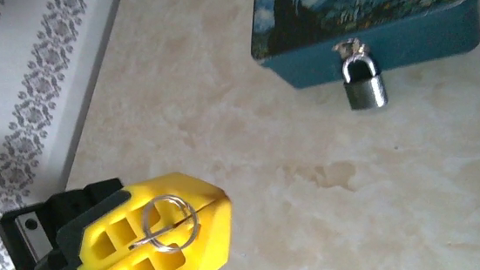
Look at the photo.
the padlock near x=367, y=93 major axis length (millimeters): 51
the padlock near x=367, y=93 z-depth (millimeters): 298
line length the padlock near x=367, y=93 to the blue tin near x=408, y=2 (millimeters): 81
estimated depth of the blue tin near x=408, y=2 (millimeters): 236
